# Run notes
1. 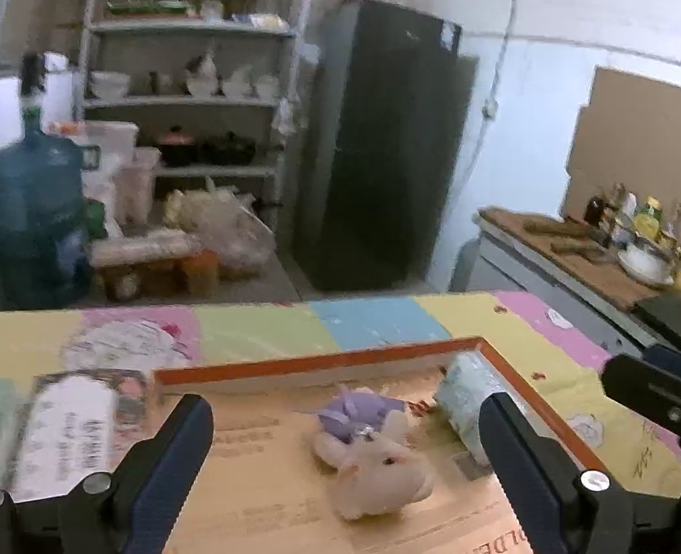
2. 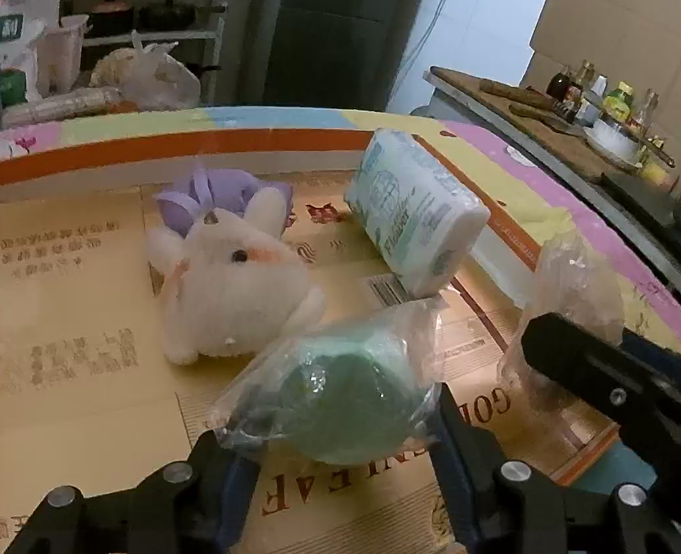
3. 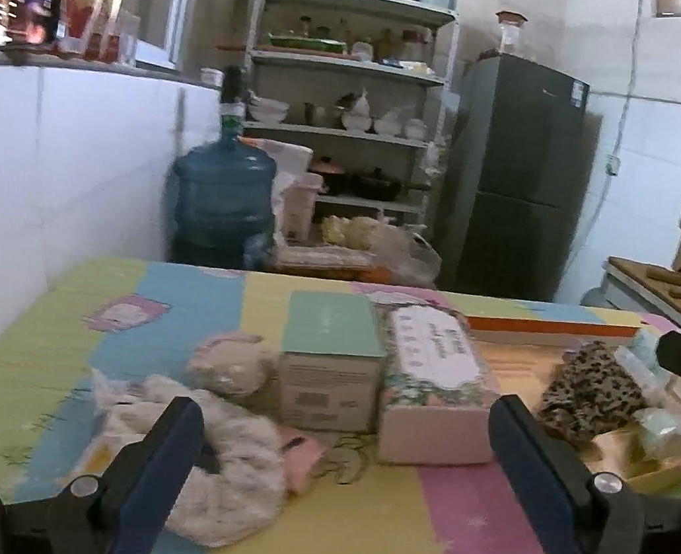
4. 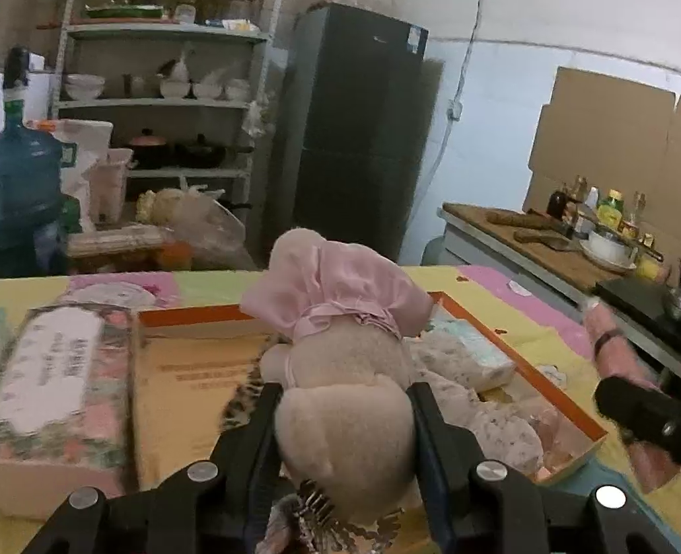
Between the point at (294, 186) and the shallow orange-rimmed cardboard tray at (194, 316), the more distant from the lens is the point at (294, 186).
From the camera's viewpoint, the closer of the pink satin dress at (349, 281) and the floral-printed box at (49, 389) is the pink satin dress.
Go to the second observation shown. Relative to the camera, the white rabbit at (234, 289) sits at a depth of 13 cm.
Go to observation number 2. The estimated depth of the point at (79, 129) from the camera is 26 cm.
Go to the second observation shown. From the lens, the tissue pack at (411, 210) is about 18 cm away.
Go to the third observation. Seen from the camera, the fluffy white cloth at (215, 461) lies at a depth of 20 cm.
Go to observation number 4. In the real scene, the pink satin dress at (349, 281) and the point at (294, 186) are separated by 184 cm, point to point.
